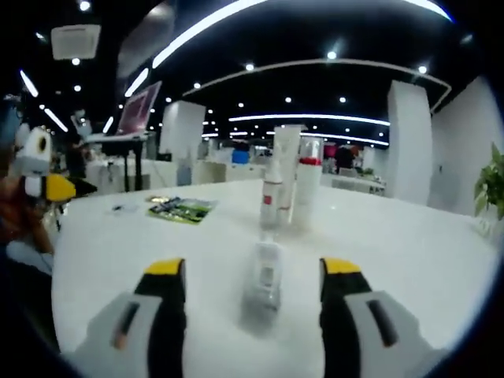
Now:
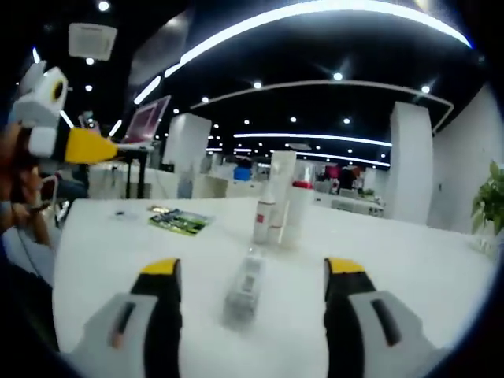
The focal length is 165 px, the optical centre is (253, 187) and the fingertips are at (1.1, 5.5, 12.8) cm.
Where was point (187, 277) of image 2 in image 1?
[193, 271]
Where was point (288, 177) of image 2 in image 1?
[294, 154]
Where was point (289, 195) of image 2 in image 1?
[296, 173]
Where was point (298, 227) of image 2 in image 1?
[309, 206]
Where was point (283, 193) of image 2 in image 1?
[289, 171]
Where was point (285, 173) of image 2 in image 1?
[290, 150]
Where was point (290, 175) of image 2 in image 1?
[295, 152]
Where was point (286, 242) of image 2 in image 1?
[298, 222]
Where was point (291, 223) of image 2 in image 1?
[302, 202]
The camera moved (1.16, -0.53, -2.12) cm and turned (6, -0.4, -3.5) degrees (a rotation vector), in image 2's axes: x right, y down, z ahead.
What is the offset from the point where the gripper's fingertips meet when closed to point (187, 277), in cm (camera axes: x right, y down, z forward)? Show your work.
In image 1: (193, 271)
Lens distortion: too large to triangulate
Depth: about 16.8 cm
Right of the camera: about -7.9 cm
Down from the camera: about 10.9 cm
From the fingertips = (right, down, depth) - fingertips = (-7.9, 10.9, 16.8) - (1.1, 5.5, 12.8) = (-9.0, 5.4, 4.0) cm
Between the fingers? no
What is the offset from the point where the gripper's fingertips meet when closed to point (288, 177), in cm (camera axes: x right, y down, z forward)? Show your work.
In image 1: (294, 154)
Lens distortion: small
Corrected for the turn = (294, 154) rotated by (-6, 0.4, 3.5) degrees = (296, 174)
Shift in x = 296 - 288 = 8 px, too small to triangulate
Depth: about 31.0 cm
Right of the camera: about 6.8 cm
Down from the camera: about -2.0 cm
From the fingertips = (right, down, depth) - fingertips = (6.8, -2.0, 31.0) - (1.1, 5.5, 12.8) = (5.7, -7.5, 18.2) cm
Between the fingers? no
